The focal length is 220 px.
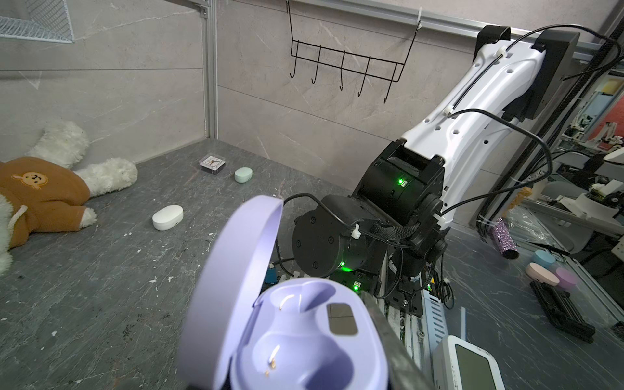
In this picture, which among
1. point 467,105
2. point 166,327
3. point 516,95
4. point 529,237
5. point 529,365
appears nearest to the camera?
point 467,105

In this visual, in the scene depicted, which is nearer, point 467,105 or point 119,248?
point 467,105

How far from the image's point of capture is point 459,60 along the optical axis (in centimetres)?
56.1

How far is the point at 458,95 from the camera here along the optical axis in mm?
258

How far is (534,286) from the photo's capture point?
528mm

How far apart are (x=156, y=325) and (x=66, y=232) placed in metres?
0.27

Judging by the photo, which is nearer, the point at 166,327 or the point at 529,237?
the point at 166,327

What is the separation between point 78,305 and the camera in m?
0.32

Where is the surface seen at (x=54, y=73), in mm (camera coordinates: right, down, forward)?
(-525, -210, 443)

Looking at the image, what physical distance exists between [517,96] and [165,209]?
62.4 centimetres

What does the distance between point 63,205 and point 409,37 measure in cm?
83.4

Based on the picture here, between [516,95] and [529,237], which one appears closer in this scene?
[516,95]

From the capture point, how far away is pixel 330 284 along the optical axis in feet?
0.28

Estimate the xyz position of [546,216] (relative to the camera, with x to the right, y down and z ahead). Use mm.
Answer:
(988, 128, 914)

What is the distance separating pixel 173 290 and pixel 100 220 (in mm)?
237

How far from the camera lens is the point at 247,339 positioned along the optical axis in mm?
66

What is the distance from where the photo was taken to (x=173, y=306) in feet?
1.12

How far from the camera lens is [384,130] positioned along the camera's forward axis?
2.271 feet

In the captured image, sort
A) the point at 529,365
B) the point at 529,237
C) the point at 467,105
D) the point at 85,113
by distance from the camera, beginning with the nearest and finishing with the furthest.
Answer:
1. the point at 467,105
2. the point at 529,365
3. the point at 85,113
4. the point at 529,237

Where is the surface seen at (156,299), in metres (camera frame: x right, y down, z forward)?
(-0.245, 0.170, 0.343)

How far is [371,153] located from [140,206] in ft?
2.15

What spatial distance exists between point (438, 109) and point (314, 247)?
21.2 centimetres

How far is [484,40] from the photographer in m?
0.28
